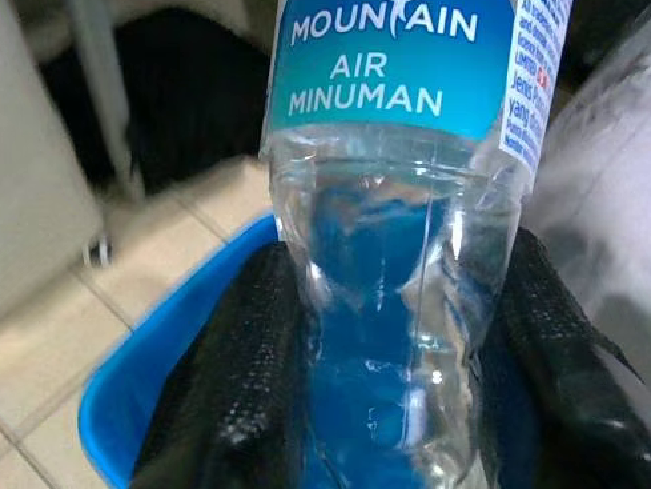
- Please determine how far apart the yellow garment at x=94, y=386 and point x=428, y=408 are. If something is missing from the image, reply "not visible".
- not visible
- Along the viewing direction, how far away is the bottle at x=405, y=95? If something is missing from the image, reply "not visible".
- 0.071 meters.
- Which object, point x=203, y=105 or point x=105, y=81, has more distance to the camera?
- Point x=203, y=105.
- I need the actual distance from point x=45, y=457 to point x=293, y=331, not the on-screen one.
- 0.778 meters.
